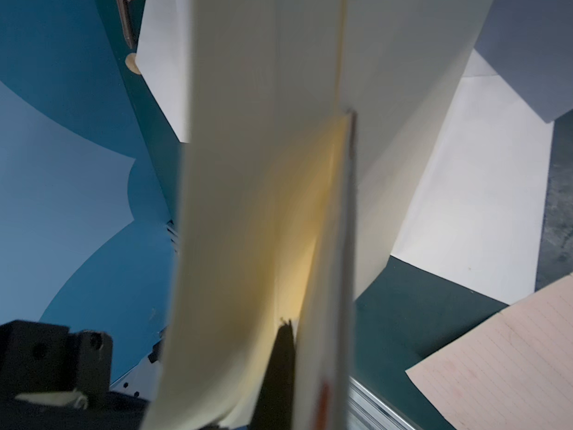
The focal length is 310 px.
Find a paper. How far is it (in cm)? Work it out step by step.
Pixel: (473, 224)
Edges: (457, 282), (529, 106)
Apparent size = sqrt((529 - 457)^2 + (282 - 106)^2) = 190 px
Physical size: about 11.3 cm
Depth = focal length * physical size / apparent size = 310 * 11.3 / 190 = 18.4 cm
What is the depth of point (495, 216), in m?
0.174
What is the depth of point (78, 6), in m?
0.548
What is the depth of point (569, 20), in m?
0.126
